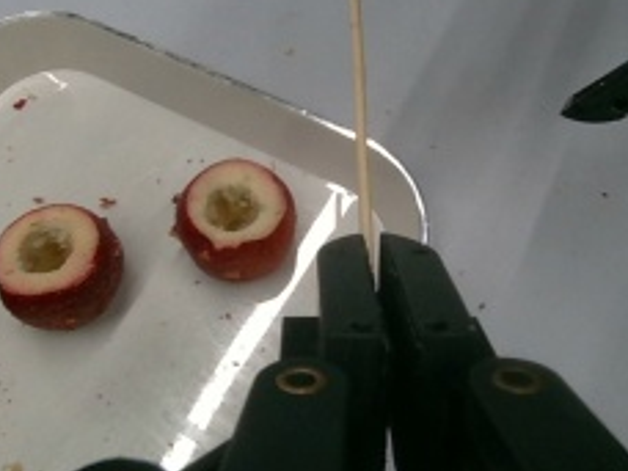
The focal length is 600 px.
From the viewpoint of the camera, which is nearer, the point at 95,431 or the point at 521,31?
the point at 95,431

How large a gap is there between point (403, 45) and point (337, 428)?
0.17 m

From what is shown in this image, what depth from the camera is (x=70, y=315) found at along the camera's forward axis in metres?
0.14

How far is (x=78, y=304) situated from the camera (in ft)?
0.47

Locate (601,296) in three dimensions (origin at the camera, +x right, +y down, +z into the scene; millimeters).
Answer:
(79, 17, 163)

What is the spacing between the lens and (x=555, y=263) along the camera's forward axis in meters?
0.17

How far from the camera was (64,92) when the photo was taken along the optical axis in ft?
0.62

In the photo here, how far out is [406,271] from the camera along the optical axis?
8.8 cm

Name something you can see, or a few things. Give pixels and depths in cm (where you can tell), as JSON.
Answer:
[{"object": "fruit", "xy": [235, 218], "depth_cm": 15.1}, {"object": "skewer", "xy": [359, 97]}]

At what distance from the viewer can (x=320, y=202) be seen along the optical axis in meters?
0.17

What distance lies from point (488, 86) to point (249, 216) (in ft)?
0.31

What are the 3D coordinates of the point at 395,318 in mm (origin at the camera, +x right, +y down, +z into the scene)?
(11, 12, 84)

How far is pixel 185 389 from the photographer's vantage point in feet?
0.49

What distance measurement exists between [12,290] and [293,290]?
0.07m

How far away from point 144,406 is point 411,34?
0.477 feet

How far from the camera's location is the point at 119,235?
16.7 cm

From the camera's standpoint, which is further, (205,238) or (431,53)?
(431,53)

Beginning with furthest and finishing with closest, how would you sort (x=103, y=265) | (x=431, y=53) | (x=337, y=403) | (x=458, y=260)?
(x=431, y=53) → (x=458, y=260) → (x=103, y=265) → (x=337, y=403)
